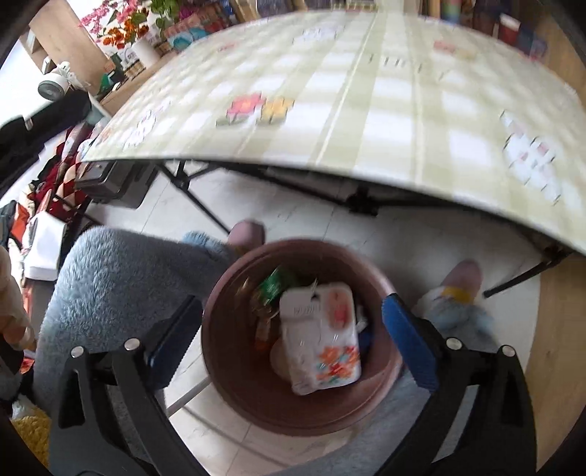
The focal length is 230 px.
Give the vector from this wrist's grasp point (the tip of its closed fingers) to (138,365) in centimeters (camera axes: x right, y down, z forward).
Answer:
(-5.7, 1.0, -7.3)

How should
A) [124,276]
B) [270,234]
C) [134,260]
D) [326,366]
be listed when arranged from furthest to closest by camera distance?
[270,234] > [326,366] > [134,260] > [124,276]

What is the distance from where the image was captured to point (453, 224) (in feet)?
1.84

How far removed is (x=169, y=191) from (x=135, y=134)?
74.1 cm

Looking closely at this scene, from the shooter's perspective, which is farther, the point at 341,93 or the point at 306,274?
the point at 306,274

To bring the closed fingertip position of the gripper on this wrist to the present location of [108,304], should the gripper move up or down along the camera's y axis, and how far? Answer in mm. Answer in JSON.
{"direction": "down", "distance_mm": 39}

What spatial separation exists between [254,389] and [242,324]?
113 millimetres

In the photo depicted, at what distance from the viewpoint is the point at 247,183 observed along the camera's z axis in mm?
809

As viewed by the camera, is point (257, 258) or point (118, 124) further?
point (118, 124)

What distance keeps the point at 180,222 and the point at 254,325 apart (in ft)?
2.05

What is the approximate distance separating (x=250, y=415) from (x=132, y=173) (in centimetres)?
111.7

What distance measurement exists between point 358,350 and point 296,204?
508 mm

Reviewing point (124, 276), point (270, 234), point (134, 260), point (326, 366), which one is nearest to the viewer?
point (124, 276)

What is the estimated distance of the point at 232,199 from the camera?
798 millimetres

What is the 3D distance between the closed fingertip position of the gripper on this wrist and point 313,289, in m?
0.20

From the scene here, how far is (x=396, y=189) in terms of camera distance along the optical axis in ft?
0.42

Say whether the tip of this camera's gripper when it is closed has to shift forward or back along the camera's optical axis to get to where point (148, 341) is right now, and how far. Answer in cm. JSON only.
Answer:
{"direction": "back", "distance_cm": 6.2}

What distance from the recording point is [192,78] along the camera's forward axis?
29.2 cm

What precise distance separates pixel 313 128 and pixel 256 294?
0.28 m

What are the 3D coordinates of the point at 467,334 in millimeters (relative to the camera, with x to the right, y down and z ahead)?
(254, 145, 231)

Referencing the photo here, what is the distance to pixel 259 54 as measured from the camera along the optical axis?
0.26 m

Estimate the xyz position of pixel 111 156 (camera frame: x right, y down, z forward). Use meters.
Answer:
(-0.297, -0.127, 0.263)

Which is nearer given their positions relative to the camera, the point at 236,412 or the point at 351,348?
the point at 236,412

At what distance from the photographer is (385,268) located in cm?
57.4

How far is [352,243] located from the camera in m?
0.62

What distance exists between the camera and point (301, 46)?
0.793 feet

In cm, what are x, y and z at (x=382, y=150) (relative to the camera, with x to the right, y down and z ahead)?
(5.9, -5.6, 13.4)
